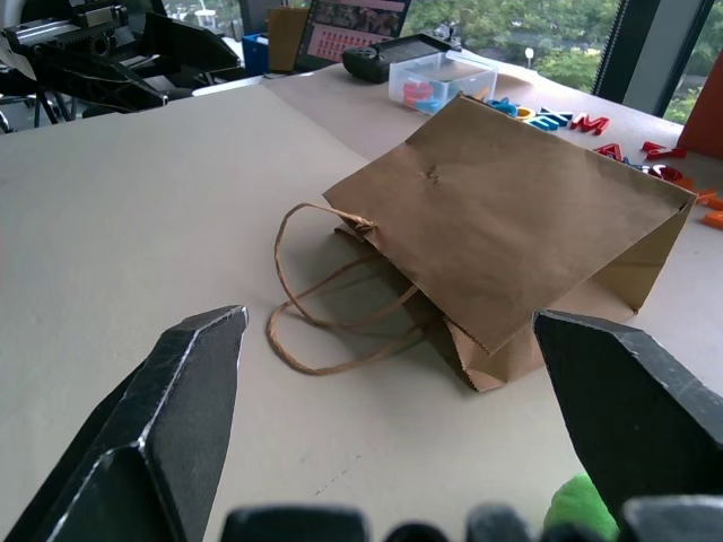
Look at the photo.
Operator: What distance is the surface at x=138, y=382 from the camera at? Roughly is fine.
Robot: It's about 7 cm away.
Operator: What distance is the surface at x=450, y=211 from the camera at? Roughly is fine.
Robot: It's about 30 cm away.
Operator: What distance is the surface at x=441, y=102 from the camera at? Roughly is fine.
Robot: It's about 58 cm away.
